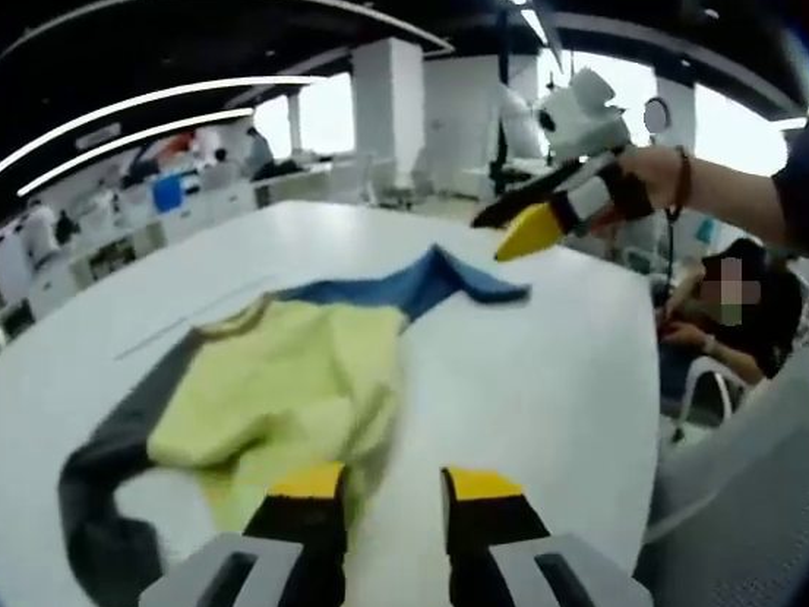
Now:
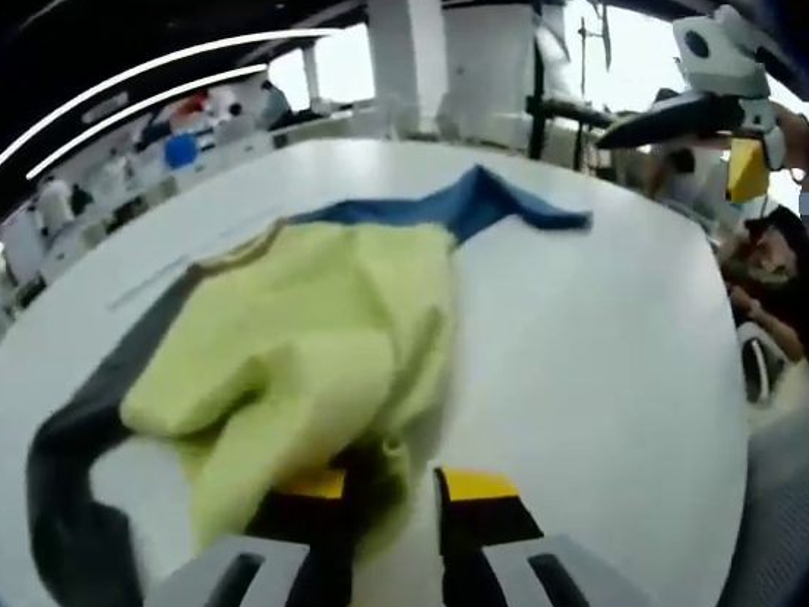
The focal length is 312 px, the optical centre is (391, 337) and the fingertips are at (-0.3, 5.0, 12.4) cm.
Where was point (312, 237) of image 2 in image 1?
[295, 316]
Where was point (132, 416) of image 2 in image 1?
[158, 452]
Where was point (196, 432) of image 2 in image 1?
[214, 465]
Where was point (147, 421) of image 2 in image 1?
[171, 457]
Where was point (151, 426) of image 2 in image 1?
[175, 460]
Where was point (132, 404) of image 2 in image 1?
[157, 443]
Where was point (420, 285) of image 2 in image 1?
[375, 365]
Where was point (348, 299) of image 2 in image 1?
[324, 374]
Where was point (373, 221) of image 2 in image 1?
[343, 302]
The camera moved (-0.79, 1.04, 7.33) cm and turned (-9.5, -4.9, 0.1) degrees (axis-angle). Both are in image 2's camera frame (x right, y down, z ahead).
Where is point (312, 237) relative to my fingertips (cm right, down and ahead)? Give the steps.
Match in image 1: (295, 316)
Lens distortion: too large to triangulate
Estimated depth ≈ 27.9 cm
Right of the camera ≈ -7.6 cm
Down from the camera ≈ -9.5 cm
Offset = (right, down, depth) - fingertips = (-7.6, -9.5, 27.9) - (-0.3, 5.0, 12.4) = (-7.3, -14.5, 15.5) cm
Would the fingertips close on that exact spot? no
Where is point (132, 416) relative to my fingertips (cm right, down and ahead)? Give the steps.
Match in image 1: (158, 452)
Lens distortion: large, but it mostly cancels out here
Without the rotation = (158, 452) rotated by (9.5, 4.9, -0.1) degrees = (206, 392)
Parallax in x = 206 - 132 = 74 px
Pixels from centre = 206 - 391 = -185 px
Depth = (focal length × move right - pixels from centre × move ahead) / parallax = (312 × (-0.79) - (-185) × 7.33) / 74 = (-246.48 - (-1356.05)) / 74 = 1109.57 / 74 = 15.0 cm
Right of the camera ≈ -17.4 cm
Down from the camera ≈ 5.3 cm
Offset = (right, down, depth) - fingertips = (-17.4, 5.3, 15.0) - (-0.3, 5.0, 12.4) = (-17.1, 0.3, 2.6) cm
Would the fingertips close on that exact spot? no
